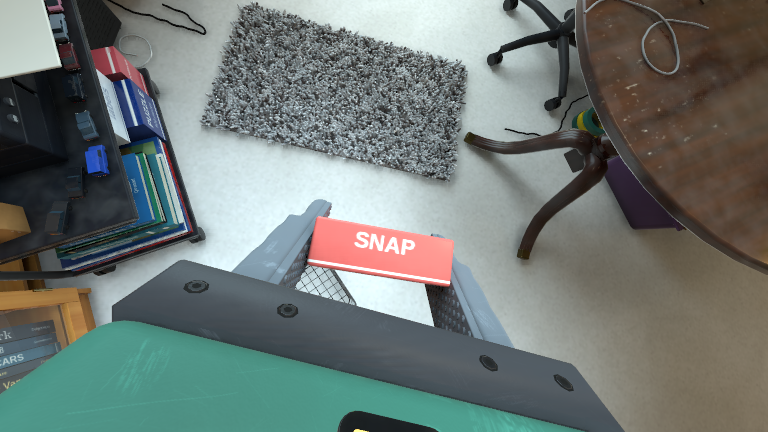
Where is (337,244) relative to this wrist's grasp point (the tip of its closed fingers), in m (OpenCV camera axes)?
(-0.016, 0.001, -0.062)

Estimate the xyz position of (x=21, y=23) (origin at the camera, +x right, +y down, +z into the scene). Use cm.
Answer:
(-64.8, -34.4, 50.0)

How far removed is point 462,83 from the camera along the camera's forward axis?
4.075 feet

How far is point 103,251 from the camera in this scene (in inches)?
31.29

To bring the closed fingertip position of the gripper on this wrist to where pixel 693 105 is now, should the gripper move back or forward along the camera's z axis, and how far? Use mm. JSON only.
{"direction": "forward", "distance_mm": 265}

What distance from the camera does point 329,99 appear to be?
3.717 ft

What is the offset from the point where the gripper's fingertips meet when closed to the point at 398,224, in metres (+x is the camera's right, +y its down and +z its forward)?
(0.061, 0.022, 0.916)

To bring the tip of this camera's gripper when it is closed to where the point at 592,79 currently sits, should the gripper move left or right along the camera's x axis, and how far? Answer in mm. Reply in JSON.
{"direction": "right", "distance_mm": 328}

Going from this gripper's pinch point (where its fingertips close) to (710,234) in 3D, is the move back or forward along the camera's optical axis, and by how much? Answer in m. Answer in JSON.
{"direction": "forward", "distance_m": 0.224}

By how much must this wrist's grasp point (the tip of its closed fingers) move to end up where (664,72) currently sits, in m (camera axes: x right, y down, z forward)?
(0.454, -0.242, 0.264)

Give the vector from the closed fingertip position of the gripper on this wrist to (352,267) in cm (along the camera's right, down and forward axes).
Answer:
(-0.9, 1.1, -6.3)

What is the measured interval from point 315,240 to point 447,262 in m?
0.060

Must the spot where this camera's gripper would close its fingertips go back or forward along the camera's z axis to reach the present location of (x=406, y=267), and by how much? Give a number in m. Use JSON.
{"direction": "back", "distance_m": 0.060}

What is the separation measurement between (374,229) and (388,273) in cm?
2.1

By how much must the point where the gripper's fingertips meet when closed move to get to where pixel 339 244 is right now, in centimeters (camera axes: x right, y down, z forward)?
(-1.5, 0.1, -6.2)

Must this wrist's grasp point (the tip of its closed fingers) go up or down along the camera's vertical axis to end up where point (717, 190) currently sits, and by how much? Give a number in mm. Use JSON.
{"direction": "up", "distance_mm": 51}

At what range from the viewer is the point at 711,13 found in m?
0.501

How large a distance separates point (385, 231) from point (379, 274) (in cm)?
1.9

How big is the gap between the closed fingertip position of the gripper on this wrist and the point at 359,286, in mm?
887

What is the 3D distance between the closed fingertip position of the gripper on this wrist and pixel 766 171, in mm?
675
